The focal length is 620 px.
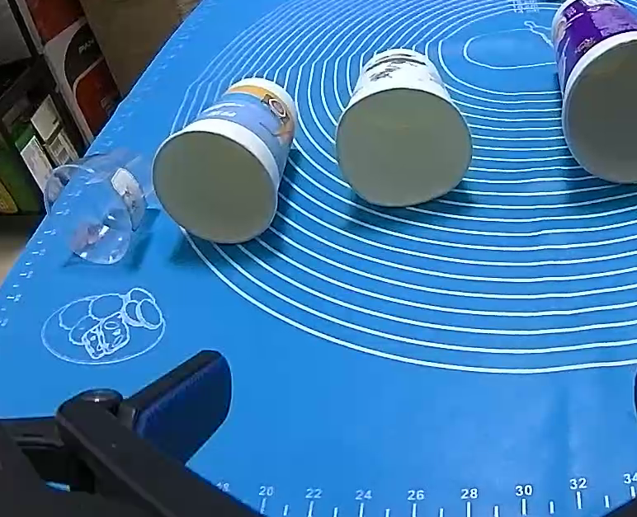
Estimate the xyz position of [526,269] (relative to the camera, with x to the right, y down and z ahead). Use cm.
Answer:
(9.4, 0.6, 26.9)

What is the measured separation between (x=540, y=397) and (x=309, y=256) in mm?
139

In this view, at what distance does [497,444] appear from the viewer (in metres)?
0.217

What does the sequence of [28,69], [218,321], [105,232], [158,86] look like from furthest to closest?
[28,69], [158,86], [105,232], [218,321]

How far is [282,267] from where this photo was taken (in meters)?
0.314

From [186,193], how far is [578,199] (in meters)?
0.204

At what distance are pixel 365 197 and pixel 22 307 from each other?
0.221 m

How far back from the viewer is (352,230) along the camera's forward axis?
1.049 feet

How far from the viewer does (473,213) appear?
305mm

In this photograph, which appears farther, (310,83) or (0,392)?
(310,83)

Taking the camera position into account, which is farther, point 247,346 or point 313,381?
point 247,346

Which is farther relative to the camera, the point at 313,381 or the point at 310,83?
the point at 310,83

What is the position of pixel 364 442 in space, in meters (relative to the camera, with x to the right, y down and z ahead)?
(0.016, 0.072, 0.234)

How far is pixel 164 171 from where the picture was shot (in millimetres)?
315

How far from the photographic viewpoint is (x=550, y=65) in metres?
0.380

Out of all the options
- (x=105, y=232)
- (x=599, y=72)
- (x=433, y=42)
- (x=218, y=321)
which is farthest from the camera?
(x=433, y=42)

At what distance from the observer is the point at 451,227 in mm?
301

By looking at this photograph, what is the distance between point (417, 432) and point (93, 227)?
0.237 metres

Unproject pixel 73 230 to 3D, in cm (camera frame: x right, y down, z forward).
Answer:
(-15.9, -1.5, 37.7)

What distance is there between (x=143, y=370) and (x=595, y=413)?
0.672 ft

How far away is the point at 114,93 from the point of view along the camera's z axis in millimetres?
1302

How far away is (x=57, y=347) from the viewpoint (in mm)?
318

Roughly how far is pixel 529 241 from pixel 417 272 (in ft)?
0.183
